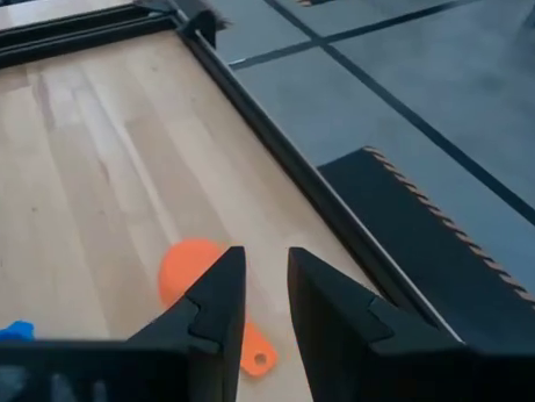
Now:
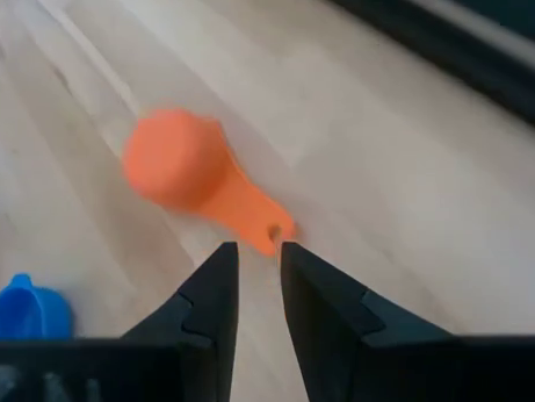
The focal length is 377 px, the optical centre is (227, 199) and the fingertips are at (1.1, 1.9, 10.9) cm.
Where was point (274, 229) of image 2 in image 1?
[262, 357]
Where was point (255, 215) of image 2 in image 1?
[250, 342]
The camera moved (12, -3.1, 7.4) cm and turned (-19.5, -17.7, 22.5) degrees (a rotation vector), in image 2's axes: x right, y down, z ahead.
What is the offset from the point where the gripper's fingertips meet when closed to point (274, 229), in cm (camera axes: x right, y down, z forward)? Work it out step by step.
In image 1: (262, 357)
Lens distortion: small
Without the rotation = (262, 357) rotated by (19.5, 17.7, -22.5) degrees = (414, 182)
Shift in x = 414 − 274 = 140 px
Pixels from centre = 414 − 227 = 187 px
Depth = (focal length × move right − pixels from centre × move ahead) ÷ shift = (377 × 12 − 187 × 7.4) ÷ 140 = (4524 − 1383.8) ÷ 140 = 3140.2 ÷ 140 = 22.4 cm
Right of the camera = (x − centre x) × depth ÷ focal length = (274 − 227) × 22.4 ÷ 377 = 2.8 cm
Down from the camera = (y − centre y) × depth ÷ focal length = (229 − 199) × 22.4 ÷ 377 = 1.8 cm
From the fingertips = (right, down, depth) − fingertips = (2.8, 1.8, 22.4) − (1.1, 1.9, 10.9) = (1.7, -0.1, 11.5) cm
Would the fingertips close on that exact spot? no
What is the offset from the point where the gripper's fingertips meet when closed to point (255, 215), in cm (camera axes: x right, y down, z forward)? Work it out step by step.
In image 1: (250, 342)
Lens distortion: small
Without the rotation = (250, 342) rotated by (19.5, 17.7, -22.5) degrees = (397, 172)
Shift in x = 397 − 255 = 142 px
Pixels from centre = 397 − 227 = 170 px
Depth = (focal length × move right − pixels from centre × move ahead) ÷ shift = (377 × 12 − 170 × 7.4) ÷ 142 = (4524 − 1258) ÷ 142 = 3266 ÷ 142 = 23.0 cm
Right of the camera = (x − centre x) × depth ÷ focal length = (255 − 227) × 23.0 ÷ 377 = 1.7 cm
Down from the camera = (y − centre y) × depth ÷ focal length = (215 − 199) × 23.0 ÷ 377 = 1.0 cm
From the fingertips = (right, down, depth) − fingertips = (1.7, 1.0, 23.0) − (1.1, 1.9, 10.9) = (0.6, -0.9, 12.1) cm
Would the fingertips close on that exact spot? no
